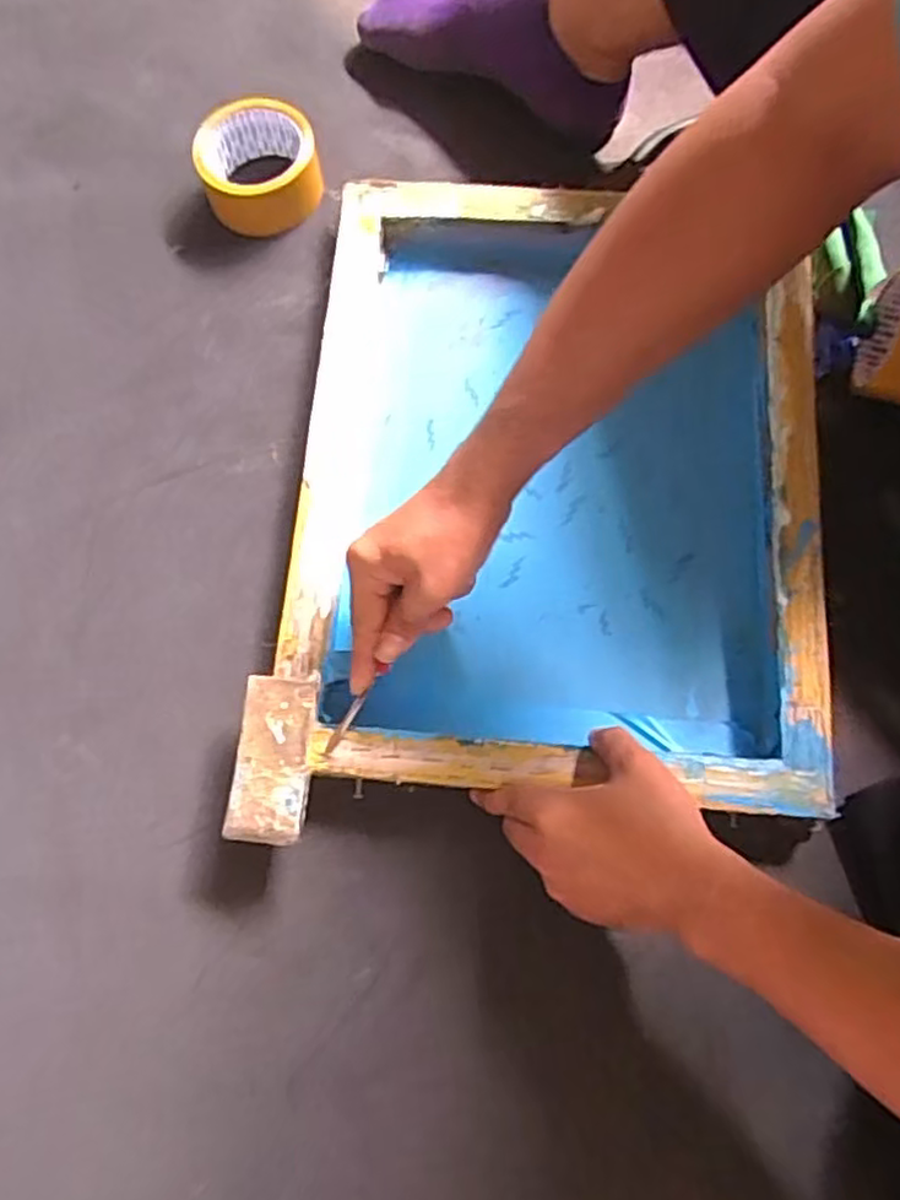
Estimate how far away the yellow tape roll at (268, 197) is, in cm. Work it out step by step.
Edges: (257, 97), (257, 238)
Actual span ≈ 11.4 cm
Span in pixels = 238 - 97 = 141 px
Focal length ≈ 810 px
Distance from the camera = focal length · actual span / span in pixels = 810 · 11.4 / 141 = 65.5 cm
